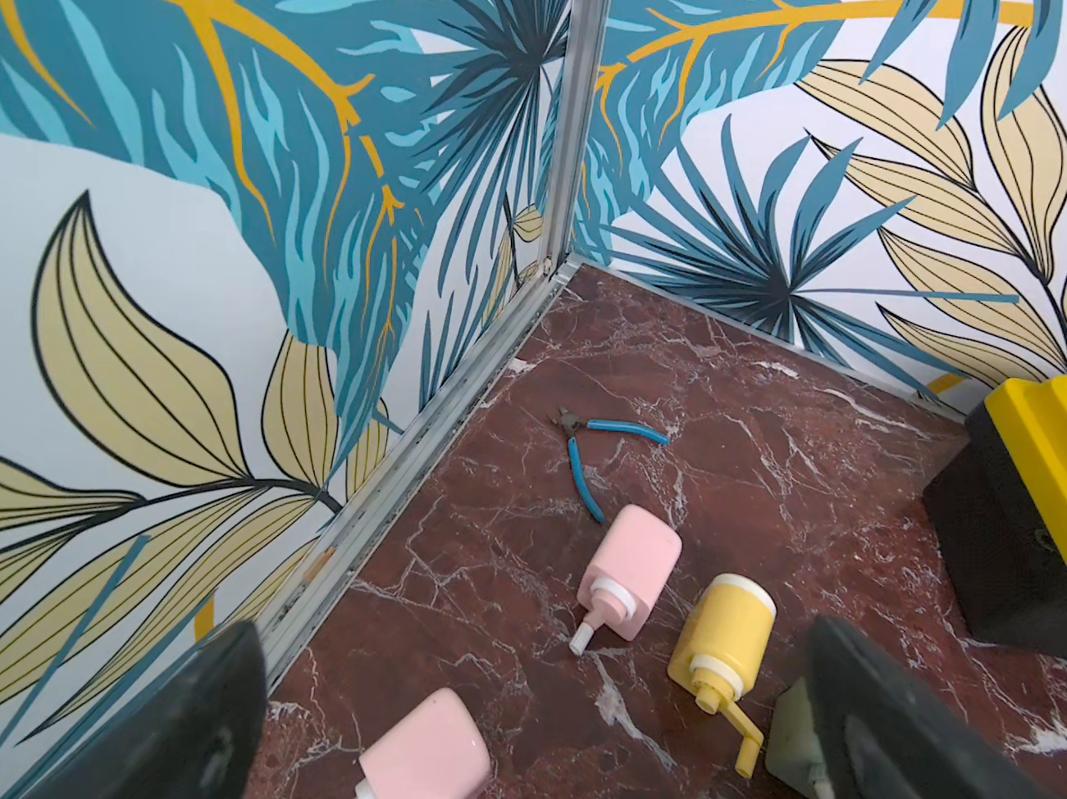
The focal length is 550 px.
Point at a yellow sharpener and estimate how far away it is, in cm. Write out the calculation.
Location: (720, 648)
Edge pixels: (668, 668), (756, 677)
Span in pixels = sqrt((756 - 668)^2 + (677 - 668)^2) = 88 px
True span ≈ 6.6 cm
Depth = focal length * true span / span in pixels = 550 * 6.6 / 88 = 41.2 cm
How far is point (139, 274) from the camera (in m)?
0.263
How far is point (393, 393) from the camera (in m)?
0.557
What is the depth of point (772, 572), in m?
0.503
